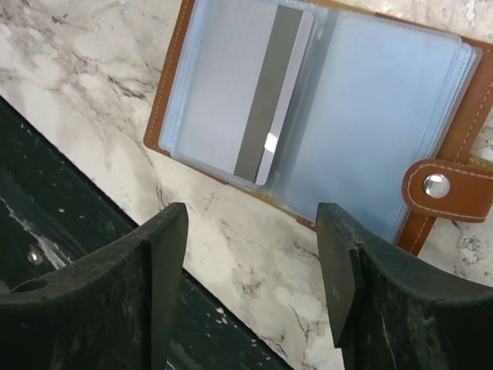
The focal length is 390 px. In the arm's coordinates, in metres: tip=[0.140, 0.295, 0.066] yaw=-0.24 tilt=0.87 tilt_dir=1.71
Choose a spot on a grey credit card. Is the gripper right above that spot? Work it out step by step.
Grey credit card: pixel (258, 30)
Spot straight below the gripper: (291, 193)
Gap right in the image ≈ -0.015 m
Gap up in the image ≈ 0.078 m
Image right, in the arm's axes = (cos(yaw), sin(yaw)) = (cos(-0.24), sin(-0.24)) = (0.971, -0.238)
Image up, in the arm's axes = (-sin(yaw), cos(yaw)) = (0.238, 0.971)
Move = gap right × image right + gap up × image up = -0.015 × (0.971, -0.238) + 0.078 × (0.238, 0.971) = (0.004, 0.079) m
Target = tip + move = (0.140, 0.295) + (0.004, 0.079) = (0.144, 0.374) m
Distance to move = √(0.004² + 0.079²) = 0.079 m
Lined up (within 0.02 m)? 0.079 ≥ 0.02, so no
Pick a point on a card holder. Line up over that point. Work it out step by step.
Card holder: pixel (318, 92)
Spot straight below the gripper: (291, 193)
Gap right in the image ≈ 0.014 m
Gap up in the image ≈ 0.048 m
Image right, in the arm's axes = (cos(yaw), sin(yaw)) = (cos(-0.24), sin(-0.24)) = (0.971, -0.238)
Image up, in the arm's axes = (-sin(yaw), cos(yaw)) = (0.238, 0.971)
Move = gap right × image right + gap up × image up = 0.014 × (0.971, -0.238) + 0.048 × (0.238, 0.971) = (0.025, 0.043) m
Target = tip + move = (0.140, 0.295) + (0.025, 0.043) = (0.165, 0.338) m
Distance to move = √(0.025² + 0.043²) = 0.050 m
Lined up before moving (within 0.02 m)? 0.050 ≥ 0.02, so no
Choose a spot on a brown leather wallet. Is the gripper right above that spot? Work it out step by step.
Brown leather wallet: pixel (474, 176)
Spot straight below the gripper: (291, 193)
Gap right in the image ≈ 0.078 m
Gap up in the image ≈ 0.013 m
Image right, in the arm's axes = (cos(yaw), sin(yaw)) = (cos(-0.24), sin(-0.24)) = (0.971, -0.238)
Image up, in the arm's axes = (-sin(yaw), cos(yaw)) = (0.238, 0.971)
Move = gap right × image right + gap up × image up = 0.078 × (0.971, -0.238) + 0.013 × (0.238, 0.971) = (0.079, -0.006) m
Target = tip + move = (0.140, 0.295) + (0.079, -0.006) = (0.219, 0.289) m
Distance to move = √(0.079² + (-0.006)²) = 0.079 m
Lined up (within 0.02 m)? 0.079 ≥ 0.02, so no
